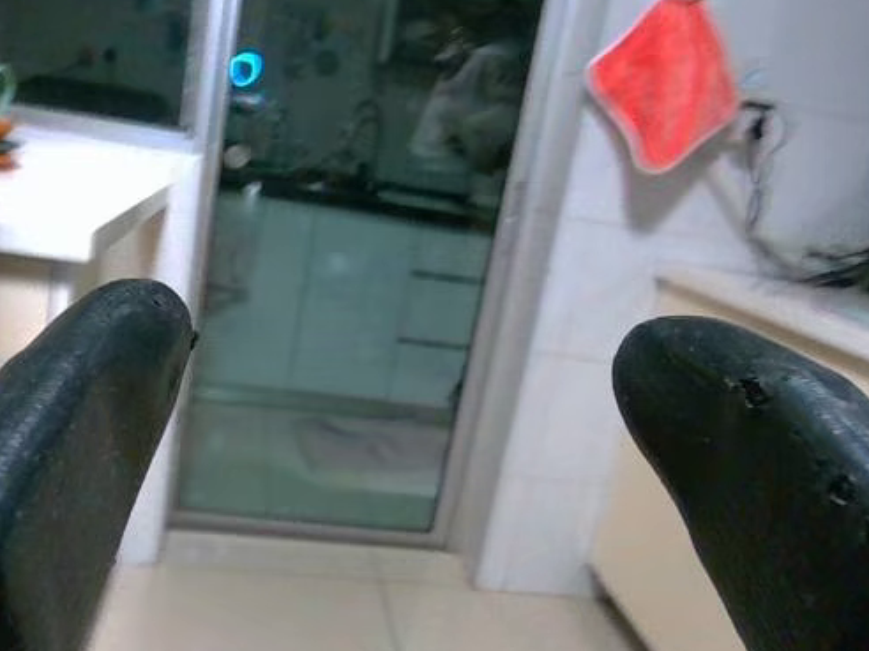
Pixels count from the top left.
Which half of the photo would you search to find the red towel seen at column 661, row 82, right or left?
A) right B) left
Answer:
A)
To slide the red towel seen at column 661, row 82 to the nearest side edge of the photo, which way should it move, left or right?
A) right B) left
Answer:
A)
